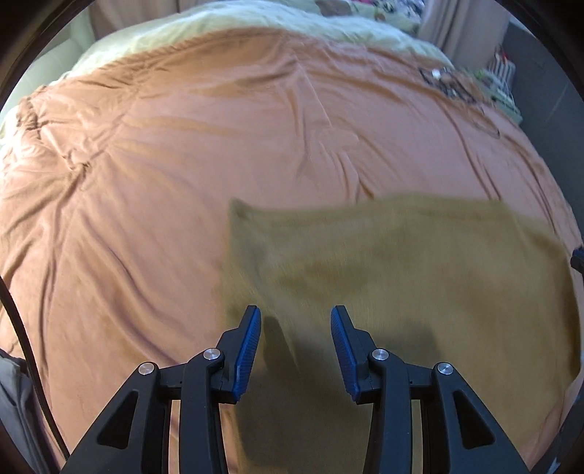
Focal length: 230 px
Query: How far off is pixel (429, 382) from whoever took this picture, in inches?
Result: 2.4
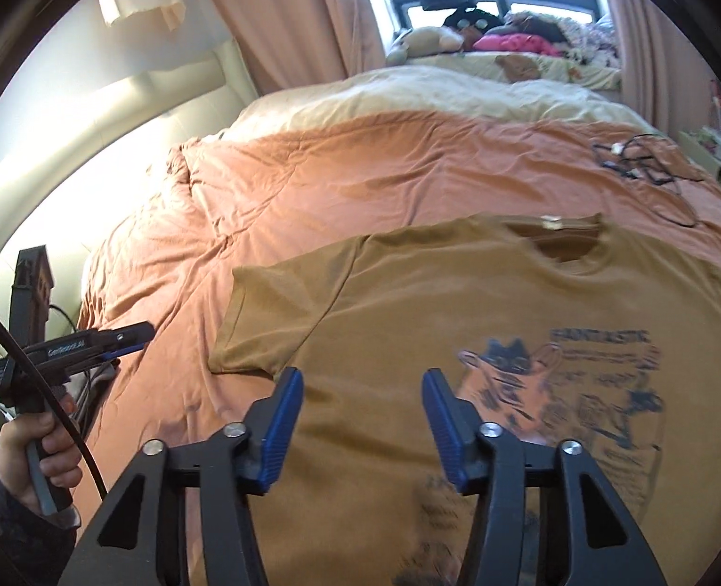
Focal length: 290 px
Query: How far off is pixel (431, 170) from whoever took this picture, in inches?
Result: 21.0
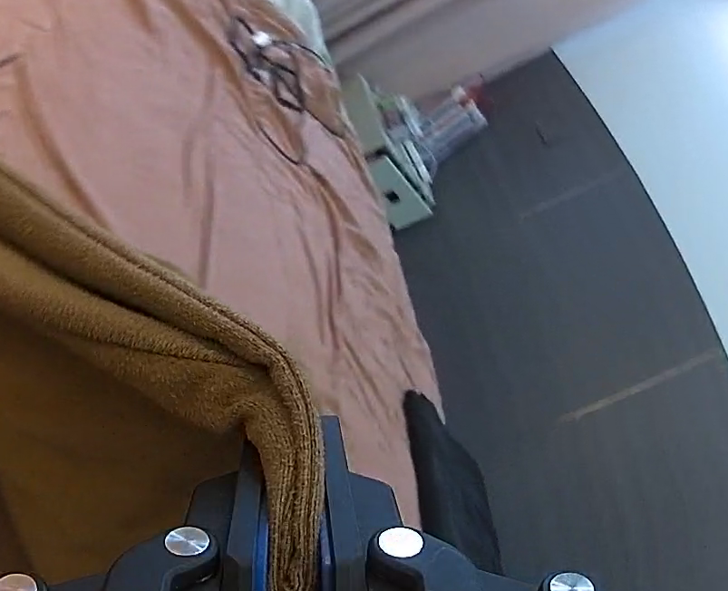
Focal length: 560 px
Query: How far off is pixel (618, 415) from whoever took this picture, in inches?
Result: 61.2
